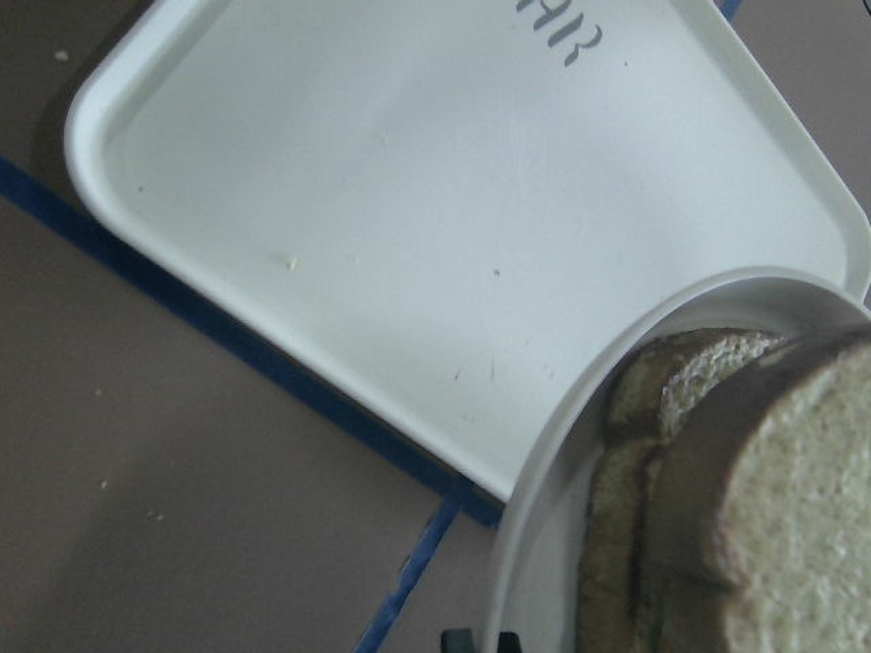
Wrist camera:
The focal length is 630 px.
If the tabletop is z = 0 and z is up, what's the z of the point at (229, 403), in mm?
0 millimeters
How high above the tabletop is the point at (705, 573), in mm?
141 millimeters
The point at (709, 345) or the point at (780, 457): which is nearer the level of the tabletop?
The point at (709, 345)
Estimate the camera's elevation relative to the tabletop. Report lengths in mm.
240 millimeters
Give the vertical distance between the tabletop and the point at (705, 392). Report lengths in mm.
118 millimeters
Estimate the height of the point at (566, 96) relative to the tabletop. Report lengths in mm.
0 millimeters
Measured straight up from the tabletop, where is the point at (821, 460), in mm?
147 millimeters
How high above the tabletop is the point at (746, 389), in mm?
132 millimeters
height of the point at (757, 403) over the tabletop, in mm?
138 millimeters
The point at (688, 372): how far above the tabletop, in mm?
116 millimeters
